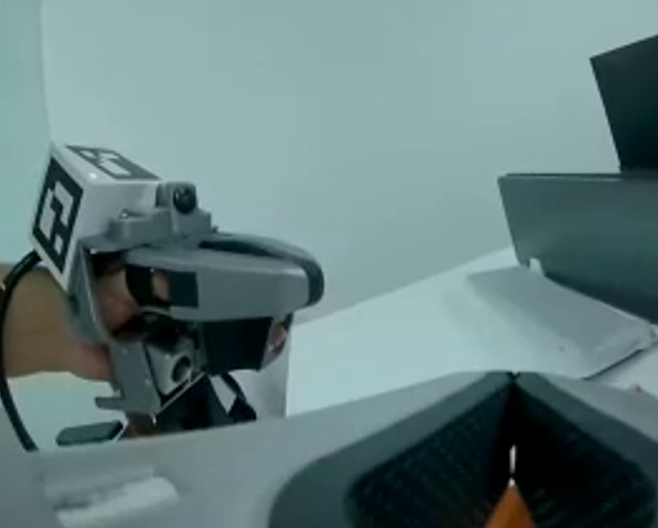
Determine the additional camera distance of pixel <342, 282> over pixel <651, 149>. Something like 133 centimetres.
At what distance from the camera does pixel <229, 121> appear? 166 centimetres.
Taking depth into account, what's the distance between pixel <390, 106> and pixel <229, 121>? About 70 centimetres apart.
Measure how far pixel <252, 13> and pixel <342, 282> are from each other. ~125 centimetres
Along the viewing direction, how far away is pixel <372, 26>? About 158 centimetres from the camera.
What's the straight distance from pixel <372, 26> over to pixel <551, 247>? Just about 141 centimetres.
